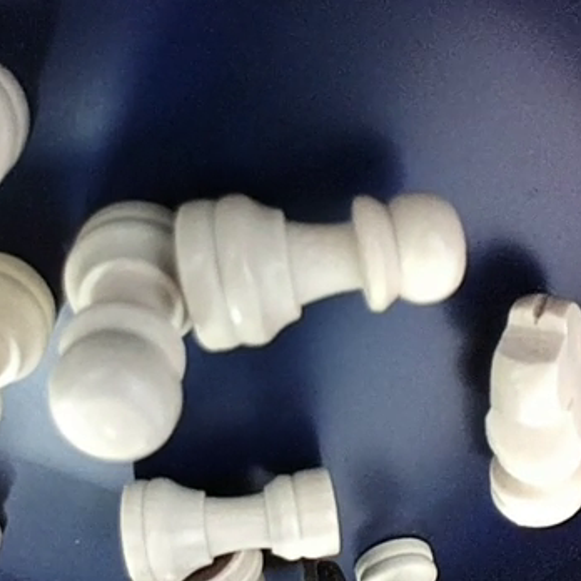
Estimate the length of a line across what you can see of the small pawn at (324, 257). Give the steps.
Real size: about 3.1 cm
Endpoints: (181, 279), (463, 237)
Size in the image = sqrt((463 - 181)^2 + (279 - 237)^2) = 285 px
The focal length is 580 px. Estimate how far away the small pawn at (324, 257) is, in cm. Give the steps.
Distance = focal length * real size / size in the image = 580 * 3.1 / 285 = 6.3 cm
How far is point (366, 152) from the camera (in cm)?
6.2
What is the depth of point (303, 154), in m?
0.062
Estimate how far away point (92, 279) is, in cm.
6.2
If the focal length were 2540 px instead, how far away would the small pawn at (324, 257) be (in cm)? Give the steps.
Distance = focal length * real size / size in the image = 2540 * 3.1 / 285 = 27.6 cm
